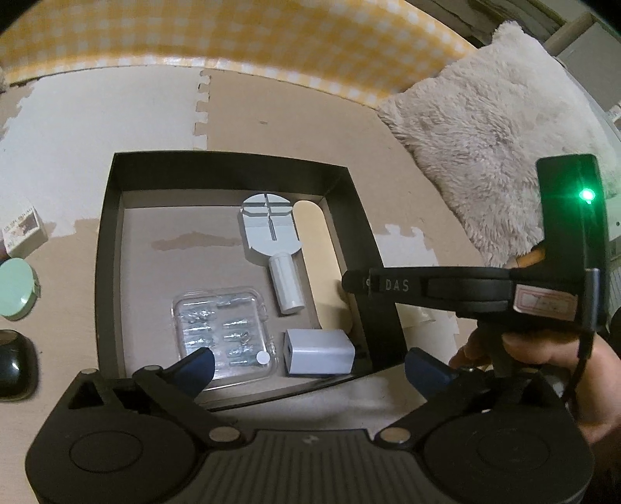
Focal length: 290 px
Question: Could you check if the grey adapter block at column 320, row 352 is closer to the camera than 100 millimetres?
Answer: no

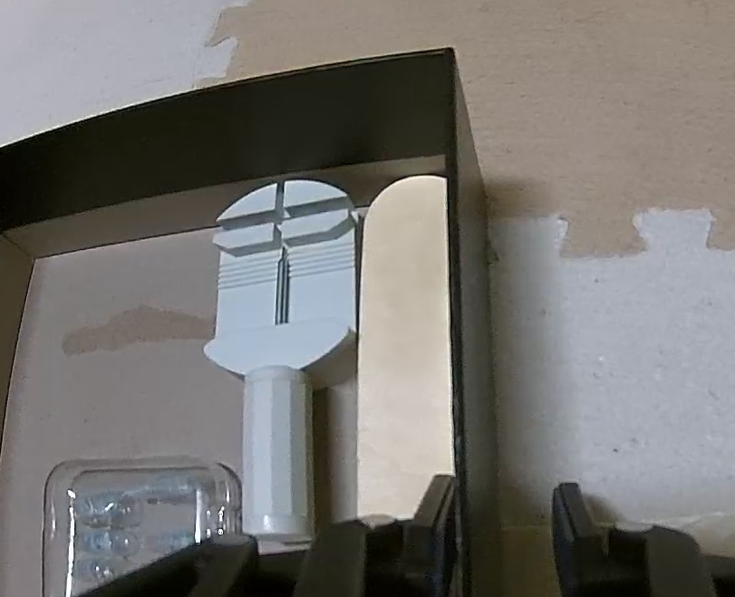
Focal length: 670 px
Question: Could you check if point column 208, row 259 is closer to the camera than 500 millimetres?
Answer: yes

